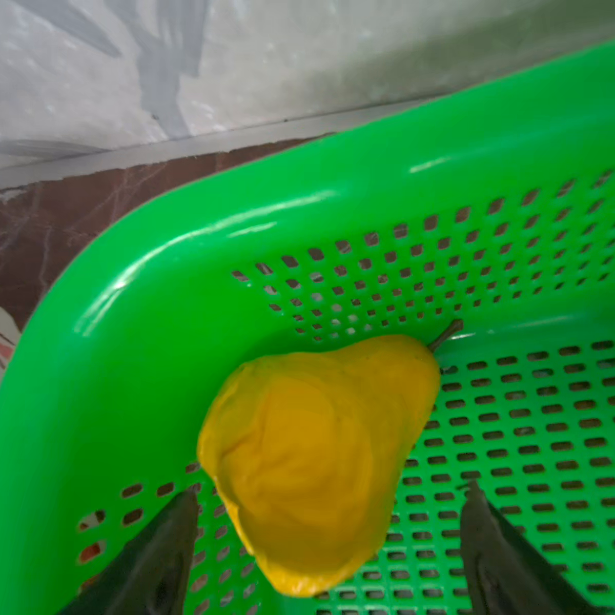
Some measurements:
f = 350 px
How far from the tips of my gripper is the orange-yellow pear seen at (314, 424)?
Distance is 2.3 centimetres.
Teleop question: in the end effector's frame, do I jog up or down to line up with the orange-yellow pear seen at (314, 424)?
You'd move up.
